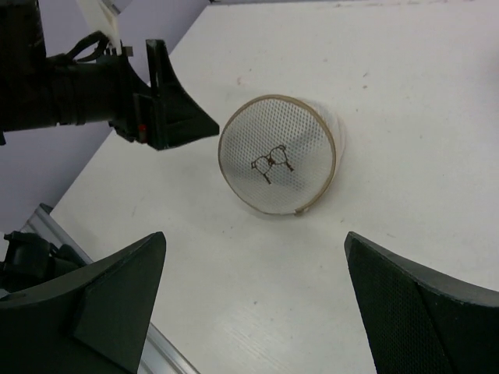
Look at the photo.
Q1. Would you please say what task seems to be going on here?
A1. A gripper seems to be approaching a round, white object on the table, perhaps to pick it up or move it.

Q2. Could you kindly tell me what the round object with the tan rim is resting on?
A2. It is resting on a white tabletop.

Q3. Hey, is the small drawing seen at (276,154) within 53 centimeters of your fingertips right now?
A3. Yes.

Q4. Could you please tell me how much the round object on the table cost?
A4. Sorry, the photo can't show that.

